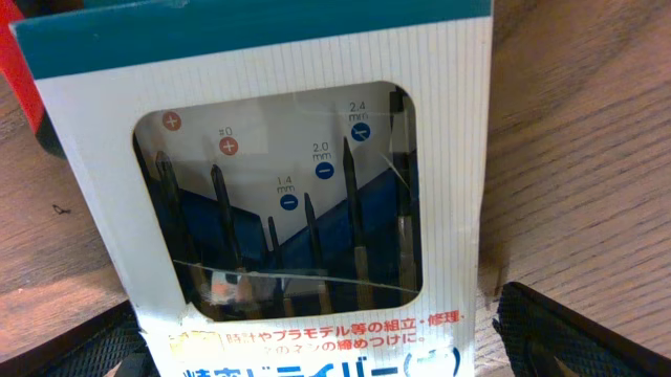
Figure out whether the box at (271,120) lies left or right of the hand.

Left.

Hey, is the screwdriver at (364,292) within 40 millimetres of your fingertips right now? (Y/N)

Y.

